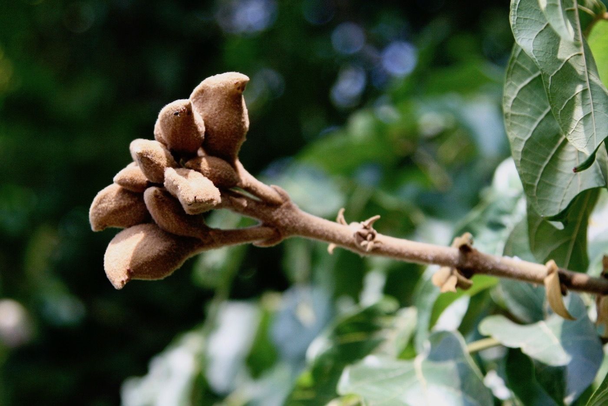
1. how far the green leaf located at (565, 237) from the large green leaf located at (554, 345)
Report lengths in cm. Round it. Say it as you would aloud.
Three centimetres
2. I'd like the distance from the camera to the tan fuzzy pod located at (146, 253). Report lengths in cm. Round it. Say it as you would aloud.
Seventeen centimetres
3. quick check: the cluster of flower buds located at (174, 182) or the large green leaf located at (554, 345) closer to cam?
The cluster of flower buds
